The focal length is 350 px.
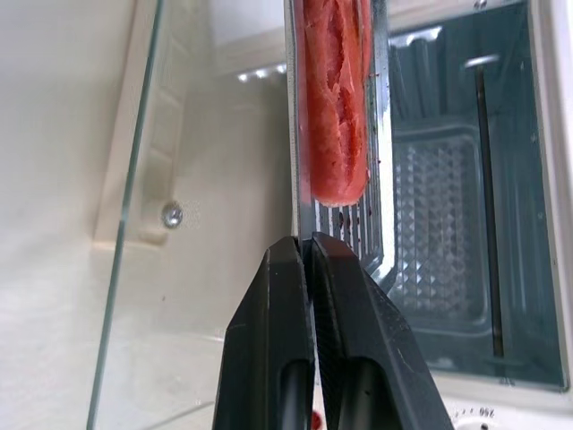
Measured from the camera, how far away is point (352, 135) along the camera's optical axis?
4.02 inches

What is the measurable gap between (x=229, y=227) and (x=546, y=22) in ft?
0.773

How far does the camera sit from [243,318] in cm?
6.6

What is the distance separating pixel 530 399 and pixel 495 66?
0.238m

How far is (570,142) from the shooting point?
192mm

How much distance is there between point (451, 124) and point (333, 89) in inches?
12.06

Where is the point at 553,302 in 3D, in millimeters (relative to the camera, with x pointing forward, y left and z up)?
(208, -162, -52)

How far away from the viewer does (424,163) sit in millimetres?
378

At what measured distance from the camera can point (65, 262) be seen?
0.147 meters

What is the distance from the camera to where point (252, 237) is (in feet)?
0.927

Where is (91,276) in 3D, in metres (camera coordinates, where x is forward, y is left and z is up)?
(0.155, 0.084, -0.027)

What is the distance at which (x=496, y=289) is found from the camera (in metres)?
0.318

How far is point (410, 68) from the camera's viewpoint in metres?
0.311

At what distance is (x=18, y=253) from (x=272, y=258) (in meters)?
0.109

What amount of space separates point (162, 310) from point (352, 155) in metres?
0.136

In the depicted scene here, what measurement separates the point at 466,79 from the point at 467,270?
0.177 meters

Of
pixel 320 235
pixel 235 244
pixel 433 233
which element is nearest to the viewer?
pixel 320 235

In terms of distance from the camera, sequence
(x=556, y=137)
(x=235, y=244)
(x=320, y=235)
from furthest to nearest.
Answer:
(x=235, y=244), (x=556, y=137), (x=320, y=235)

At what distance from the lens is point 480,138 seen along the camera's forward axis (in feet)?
1.109

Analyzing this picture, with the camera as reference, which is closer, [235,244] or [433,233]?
[235,244]

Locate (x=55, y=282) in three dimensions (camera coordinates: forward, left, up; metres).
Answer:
(0.143, 0.092, -0.028)

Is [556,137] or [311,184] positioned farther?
[556,137]

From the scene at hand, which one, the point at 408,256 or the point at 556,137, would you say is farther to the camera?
the point at 408,256
